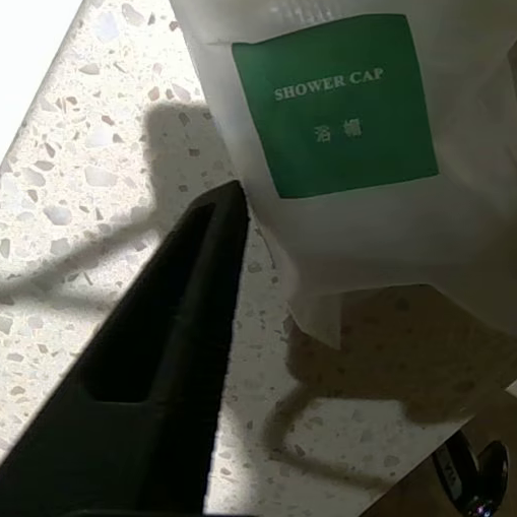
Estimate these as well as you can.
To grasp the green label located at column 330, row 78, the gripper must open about 3.0 cm.
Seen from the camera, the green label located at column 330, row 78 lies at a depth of 11.0 cm.
